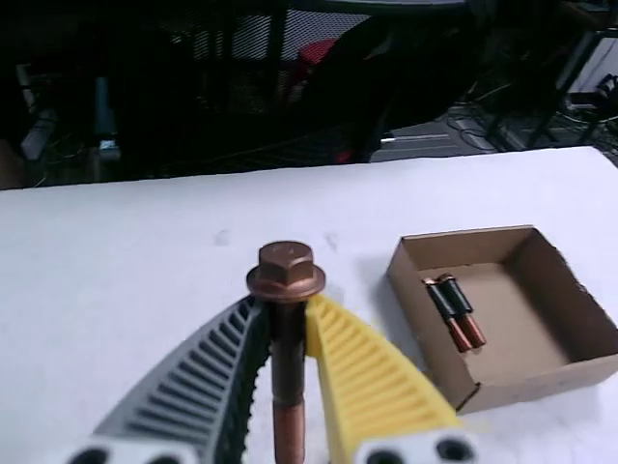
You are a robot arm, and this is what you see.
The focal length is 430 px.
From this vantage point, how far off is the cardboard box at <429, 348>?
The camera sees the cardboard box at <429, 348> at a depth of 14.1 in.
From this vantage point, how far off is the copper bolt at <286, 333>?
The camera sees the copper bolt at <286, 333> at a depth of 4.5 in.
From this vantage point, how far off is pixel <321, 427>?
The camera sees pixel <321, 427> at a depth of 12.4 in.
From this vantage point, how far off is pixel <363, 180>?
The camera sees pixel <363, 180> at a depth of 20.6 in.
